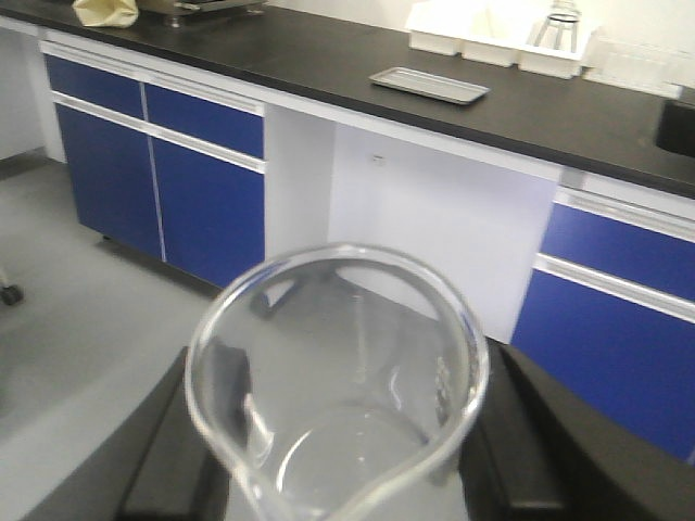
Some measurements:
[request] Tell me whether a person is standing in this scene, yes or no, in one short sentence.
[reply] No, there is no person standing in the scene.
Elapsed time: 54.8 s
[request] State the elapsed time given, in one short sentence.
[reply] The elapsed time is 54.8 s.
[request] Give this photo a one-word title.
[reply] Countertop
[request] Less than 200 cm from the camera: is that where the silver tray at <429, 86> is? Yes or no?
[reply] Yes
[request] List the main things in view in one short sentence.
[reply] There is a dark counter with blue and white cabinet fronts, a metal tray, white bins, a yellowish item, a grey floor, and a clear rounded object up close.
